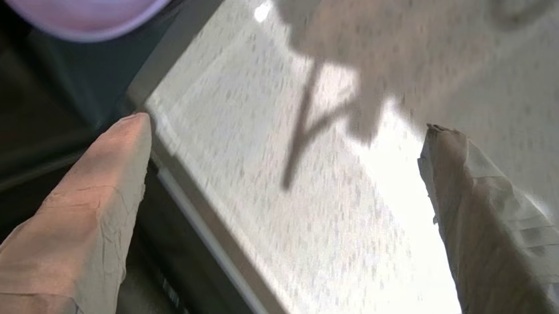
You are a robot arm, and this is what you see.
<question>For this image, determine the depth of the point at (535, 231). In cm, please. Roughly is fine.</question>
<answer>9cm</answer>
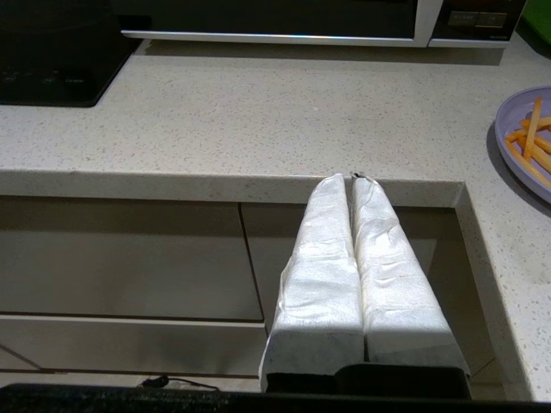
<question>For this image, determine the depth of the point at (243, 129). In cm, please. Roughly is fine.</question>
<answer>38cm</answer>
